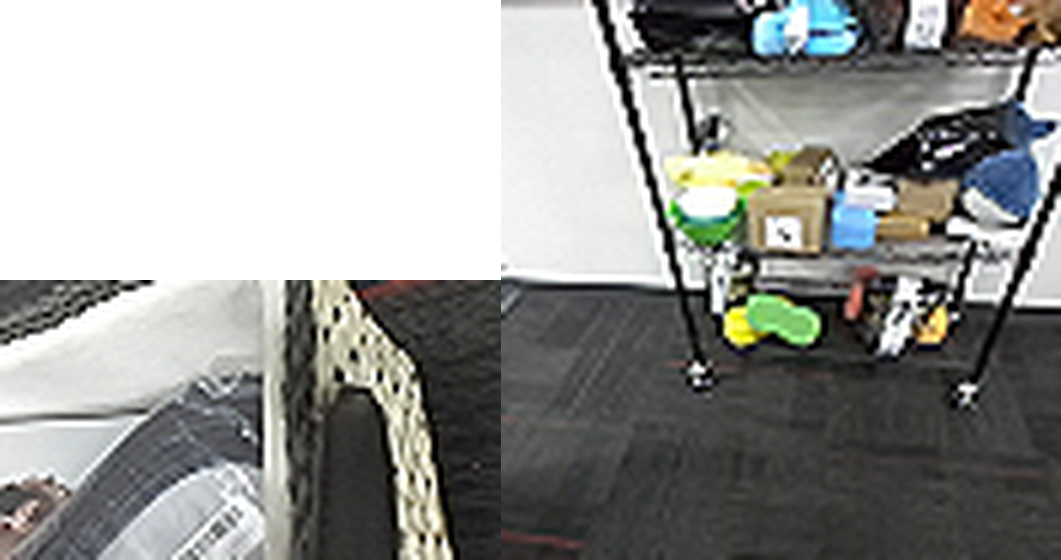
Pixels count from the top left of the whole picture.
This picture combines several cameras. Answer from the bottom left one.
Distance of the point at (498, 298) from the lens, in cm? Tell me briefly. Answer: The range from the camera to the point at (498, 298) is 29.3 cm.
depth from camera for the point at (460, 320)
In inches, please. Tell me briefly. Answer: The depth of the point at (460, 320) is 12.0 in.
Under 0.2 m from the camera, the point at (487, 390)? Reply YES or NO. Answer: NO
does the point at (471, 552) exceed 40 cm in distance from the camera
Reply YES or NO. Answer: NO
